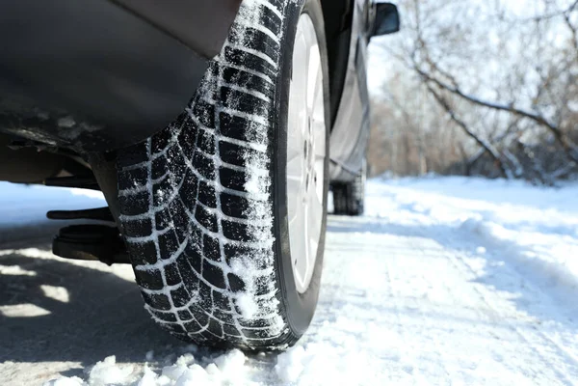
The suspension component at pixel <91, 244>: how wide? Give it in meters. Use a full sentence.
The physical width of the suspension component at pixel <91, 244> comes out to 0.09 meters.
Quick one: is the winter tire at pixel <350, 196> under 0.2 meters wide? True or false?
False
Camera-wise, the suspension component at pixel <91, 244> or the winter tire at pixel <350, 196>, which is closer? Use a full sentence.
The nearer to the camera, of the suspension component at pixel <91, 244> and the winter tire at pixel <350, 196>, is the suspension component.
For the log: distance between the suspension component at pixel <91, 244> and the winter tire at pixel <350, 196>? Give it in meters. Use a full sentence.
The actual distance between the suspension component at pixel <91, 244> and the winter tire at pixel <350, 196> is close to 3.22 meters.
